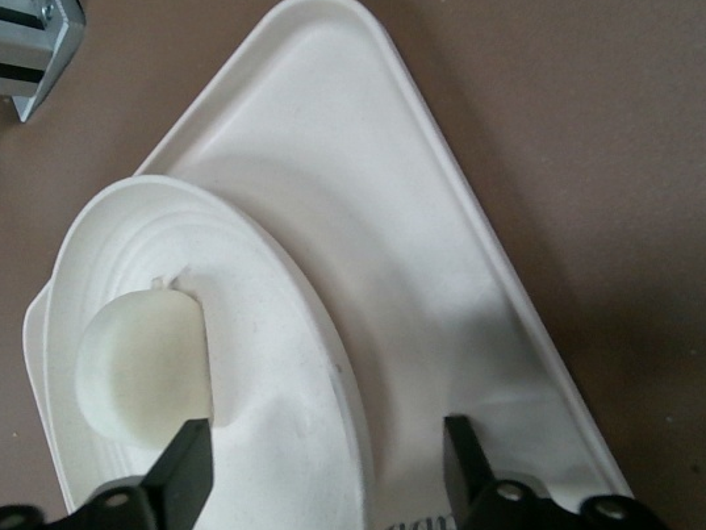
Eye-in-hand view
Tell me the distance from the viewpoint to the tray at (x=384, y=236). Measure in centimeters.
16.3 cm
Tell me the distance from the viewpoint to the bun at (x=141, y=361). Measure in centimeters.
19.3 cm
Tell me the distance from the viewpoint to the surface at (x=183, y=199). Measure in centimeters.
20.1 cm
Tell me the distance from the viewpoint to the plate at (x=266, y=367). Measure in centimeters.
20.4 cm
Tell me the distance from the viewpoint to the surface at (x=356, y=343). Measure in centimeters.
17.5 cm
Tell me the distance from the viewpoint to the surface at (x=468, y=122). Measure in centimeters.
14.4 cm
Along the viewing direction, how far away is the surface at (x=141, y=221) (centimeters)?
22.7 cm
